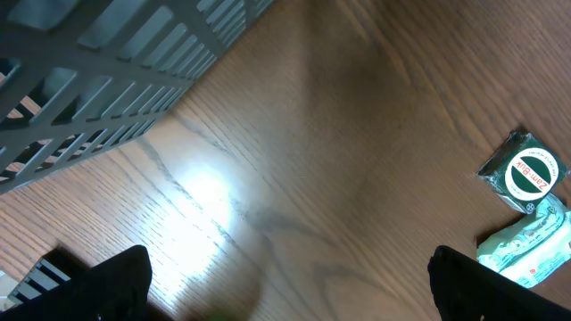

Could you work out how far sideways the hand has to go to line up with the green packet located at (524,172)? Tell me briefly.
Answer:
Close to 9.7in to the right.
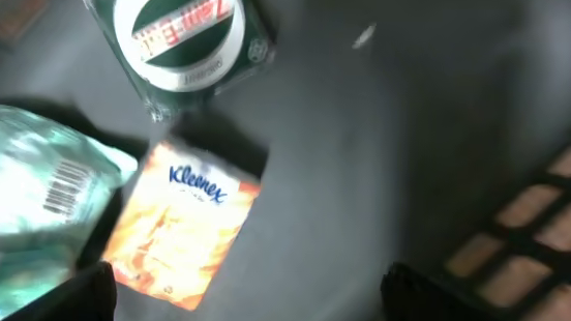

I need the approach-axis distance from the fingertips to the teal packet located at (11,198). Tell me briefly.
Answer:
2.1in along the approach axis.
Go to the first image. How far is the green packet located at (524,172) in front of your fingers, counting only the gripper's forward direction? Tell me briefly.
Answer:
Close to 7.6in.
